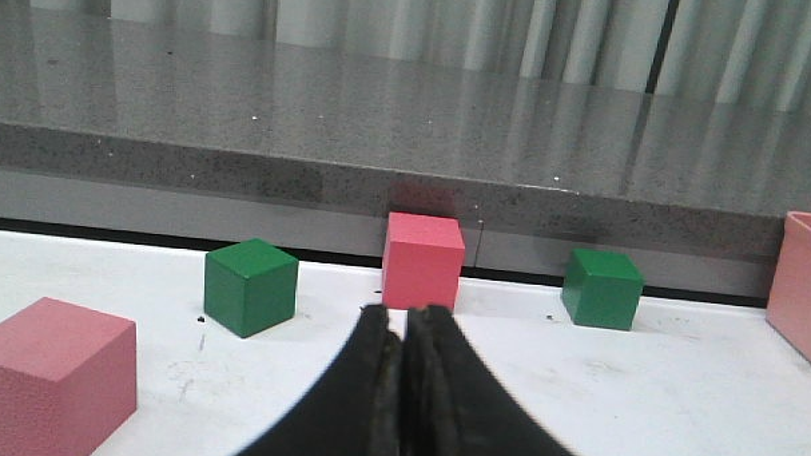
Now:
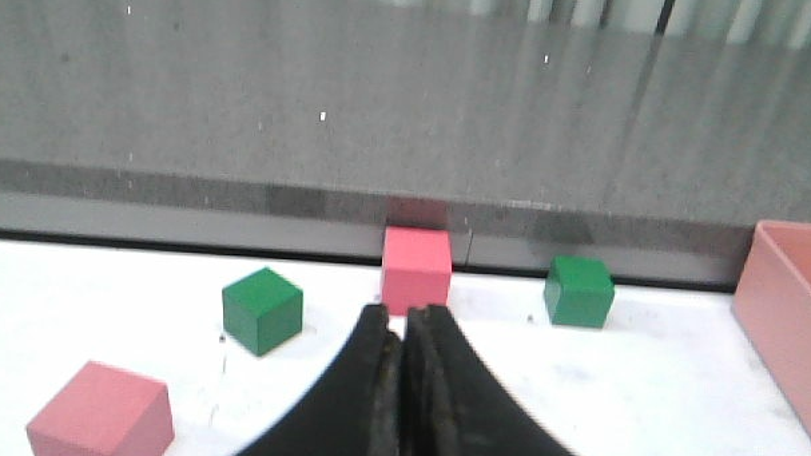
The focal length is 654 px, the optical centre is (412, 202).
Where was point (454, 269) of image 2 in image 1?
[463, 268]
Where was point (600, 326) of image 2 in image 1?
[627, 328]
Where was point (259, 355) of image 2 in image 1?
[244, 336]
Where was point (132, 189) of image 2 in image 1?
[111, 162]
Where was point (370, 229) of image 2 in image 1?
[371, 220]
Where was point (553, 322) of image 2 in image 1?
[575, 322]
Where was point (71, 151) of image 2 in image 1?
[48, 120]
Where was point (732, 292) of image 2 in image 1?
[764, 304]
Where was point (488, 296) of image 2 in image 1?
[500, 294]
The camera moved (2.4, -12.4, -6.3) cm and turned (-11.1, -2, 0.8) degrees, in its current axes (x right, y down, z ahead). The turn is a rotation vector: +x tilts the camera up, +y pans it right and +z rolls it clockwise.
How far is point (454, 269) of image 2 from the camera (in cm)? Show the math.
Same point in image 1: (463, 268)
Lens distortion: small
With the camera's turn undone = (463, 268) rotated by (11.1, 2, -0.8) degrees = (486, 140)
Parallax in y = 140 − 269 = -129 px
Pixels from centre = 140 − 202 = -62 px
Depth = (focal length × move down − pixels from centre × move ahead) / parallax = (654 × (-12.4) − (-62) × (-6.3)) / (-129) = (-8109.6 − 390.6) / (-129) = -8500.2 / (-129) = 65.9 cm
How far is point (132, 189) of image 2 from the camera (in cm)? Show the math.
Same point in image 1: (111, 162)
Lens distortion: small
With the camera's turn undone = (111, 162) rotated by (11.1, 2, -0.8) degrees = (128, 37)
Parallax in y = 37 − 189 = -152 px
Pixels from centre = 37 − 202 = -165 px
Depth = (focal length × move down − pixels from centre × move ahead) / parallax = (654 × (-12.4) − (-165) × (-6.3)) / (-152) = (-8109.6 − 1039.5) / (-152) = -9149.1 / (-152) = 60.2 cm
